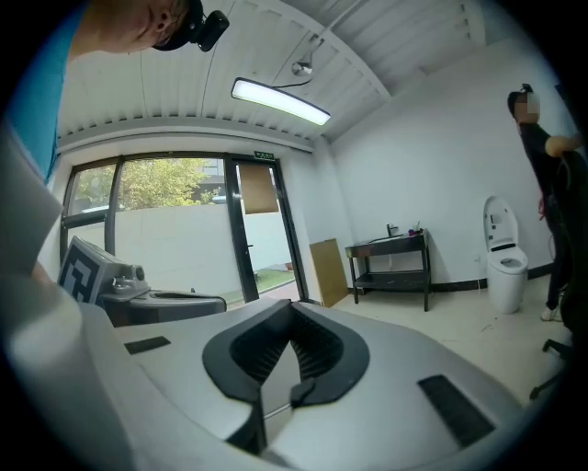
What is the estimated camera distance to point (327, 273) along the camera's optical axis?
6.824 ft

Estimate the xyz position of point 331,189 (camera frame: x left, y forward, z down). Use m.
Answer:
(-0.680, 2.323, -0.735)

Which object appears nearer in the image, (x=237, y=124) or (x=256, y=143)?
(x=237, y=124)

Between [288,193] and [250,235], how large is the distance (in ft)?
3.219

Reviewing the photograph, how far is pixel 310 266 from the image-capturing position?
2.067 metres

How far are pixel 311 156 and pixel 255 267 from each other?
2.284 meters

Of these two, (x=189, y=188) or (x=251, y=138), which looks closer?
(x=189, y=188)

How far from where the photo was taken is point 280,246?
2180 mm

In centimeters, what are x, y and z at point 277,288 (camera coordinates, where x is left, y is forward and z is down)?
(22.1, 202.2, 87.7)

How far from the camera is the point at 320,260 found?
6.771 feet

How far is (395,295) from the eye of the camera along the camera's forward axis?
1634mm

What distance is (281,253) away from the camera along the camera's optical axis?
216.9cm

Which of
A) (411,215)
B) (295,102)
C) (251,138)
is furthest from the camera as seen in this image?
(251,138)

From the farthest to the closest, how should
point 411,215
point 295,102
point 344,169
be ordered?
point 344,169
point 411,215
point 295,102

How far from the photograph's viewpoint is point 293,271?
222.0cm

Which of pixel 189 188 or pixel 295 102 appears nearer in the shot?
pixel 295 102

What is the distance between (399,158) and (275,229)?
2.088 metres

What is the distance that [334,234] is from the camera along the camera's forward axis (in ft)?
7.806

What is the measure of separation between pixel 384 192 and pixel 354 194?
508 mm

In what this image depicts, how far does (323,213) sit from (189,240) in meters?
2.074

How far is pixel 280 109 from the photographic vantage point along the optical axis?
4.082 ft

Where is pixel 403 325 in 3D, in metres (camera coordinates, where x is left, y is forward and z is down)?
(-1.134, 1.020, 0.959)

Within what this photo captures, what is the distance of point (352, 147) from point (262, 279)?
2.546 metres
